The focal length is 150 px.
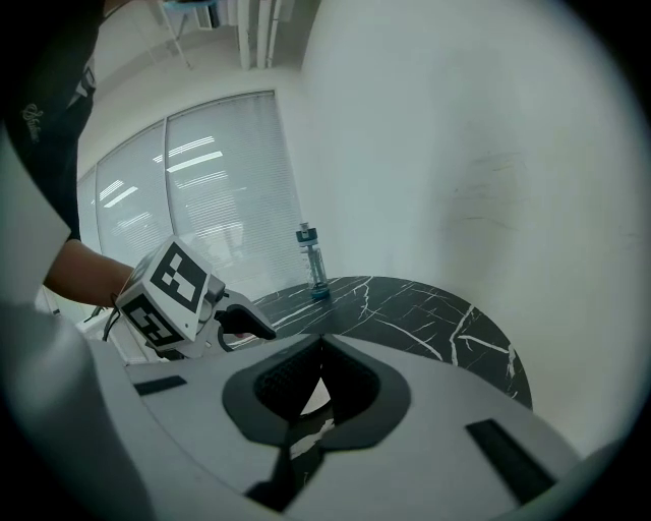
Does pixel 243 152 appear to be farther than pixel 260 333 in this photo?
Yes

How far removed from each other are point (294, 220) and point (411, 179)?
986 mm

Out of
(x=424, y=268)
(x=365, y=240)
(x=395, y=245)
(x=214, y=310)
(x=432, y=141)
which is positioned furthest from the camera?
(x=365, y=240)

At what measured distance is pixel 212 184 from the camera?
1034mm

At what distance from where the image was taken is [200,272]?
0.137 metres

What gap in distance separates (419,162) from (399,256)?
15.45 inches

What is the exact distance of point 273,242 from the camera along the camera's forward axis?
125.5cm

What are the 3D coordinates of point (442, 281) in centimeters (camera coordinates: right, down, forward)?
(39.5, 7.9, 44.6)

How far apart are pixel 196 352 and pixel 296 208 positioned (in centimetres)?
127.4

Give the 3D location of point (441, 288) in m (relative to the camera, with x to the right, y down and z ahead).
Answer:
(0.402, 0.106, 0.457)

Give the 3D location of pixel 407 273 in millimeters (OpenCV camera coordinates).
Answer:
(349, 66, 617)

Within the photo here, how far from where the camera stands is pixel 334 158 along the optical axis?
961 millimetres

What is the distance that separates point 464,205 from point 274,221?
1.228m

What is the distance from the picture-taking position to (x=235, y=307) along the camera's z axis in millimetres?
196

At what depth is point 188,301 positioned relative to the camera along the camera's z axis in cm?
11.1

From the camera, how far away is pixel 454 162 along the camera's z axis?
1.035 feet

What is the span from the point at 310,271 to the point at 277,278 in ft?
2.887

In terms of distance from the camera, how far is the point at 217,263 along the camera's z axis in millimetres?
1135

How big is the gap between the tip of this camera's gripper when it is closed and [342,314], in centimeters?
31.8

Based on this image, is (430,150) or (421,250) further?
(421,250)

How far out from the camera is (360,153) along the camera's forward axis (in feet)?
2.286

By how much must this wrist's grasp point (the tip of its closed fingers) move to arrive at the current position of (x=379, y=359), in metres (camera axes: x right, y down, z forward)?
(0.033, -0.003, -0.041)

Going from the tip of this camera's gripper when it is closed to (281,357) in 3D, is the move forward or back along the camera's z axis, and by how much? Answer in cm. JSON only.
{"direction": "back", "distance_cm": 3.8}

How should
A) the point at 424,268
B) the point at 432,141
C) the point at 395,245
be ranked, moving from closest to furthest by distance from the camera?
the point at 432,141 → the point at 424,268 → the point at 395,245

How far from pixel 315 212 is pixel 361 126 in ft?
2.523

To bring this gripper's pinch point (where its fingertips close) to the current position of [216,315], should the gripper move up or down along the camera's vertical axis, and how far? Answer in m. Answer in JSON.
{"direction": "down", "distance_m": 0.023}

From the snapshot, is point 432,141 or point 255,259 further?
point 255,259
